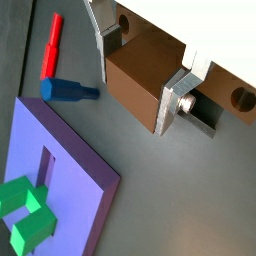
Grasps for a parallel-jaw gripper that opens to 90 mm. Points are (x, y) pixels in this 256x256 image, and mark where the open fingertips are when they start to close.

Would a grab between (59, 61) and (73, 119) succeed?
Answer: Yes

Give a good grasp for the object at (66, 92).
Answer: [[65, 111], [66, 69]]

